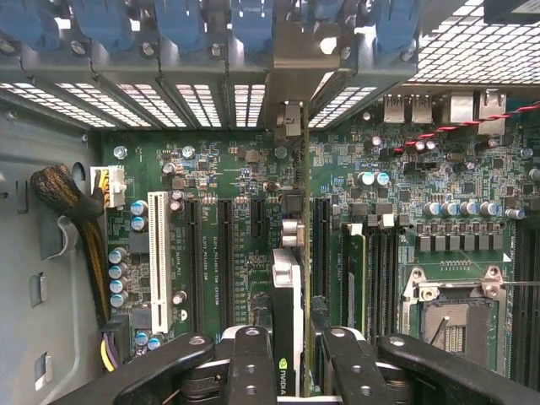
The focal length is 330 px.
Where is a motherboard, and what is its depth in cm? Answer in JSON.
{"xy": [211, 169], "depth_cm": 21.0}
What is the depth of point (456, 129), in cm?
20.5
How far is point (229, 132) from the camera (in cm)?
20.9
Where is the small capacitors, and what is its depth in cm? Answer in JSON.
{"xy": [138, 224], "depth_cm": 20.1}
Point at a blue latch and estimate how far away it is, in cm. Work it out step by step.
Position in the image: (181, 25)
Edges: (158, 26), (205, 26)
Apparent size = 205 - 158 = 47 px
True size ≈ 1.3 cm
Depth = focal length * true size / apparent size = 330 * 1.3 / 47 = 9.1 cm
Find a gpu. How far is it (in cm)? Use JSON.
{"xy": [286, 283], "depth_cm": 14.0}
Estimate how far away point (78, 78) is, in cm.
10.6
